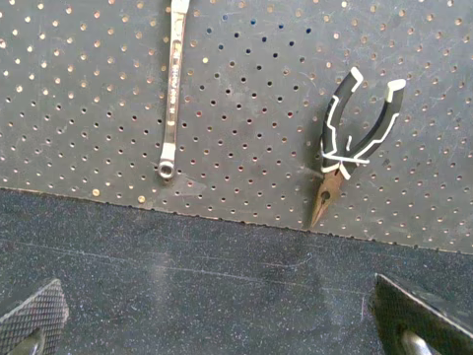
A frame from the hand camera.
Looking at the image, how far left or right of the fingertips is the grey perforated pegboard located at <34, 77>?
0.193 metres to the left.
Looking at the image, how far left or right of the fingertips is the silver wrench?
0.048 metres to the left.
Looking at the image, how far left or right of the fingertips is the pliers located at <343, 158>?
0.111 metres to the right.
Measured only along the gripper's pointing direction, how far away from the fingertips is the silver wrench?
0.241 metres.
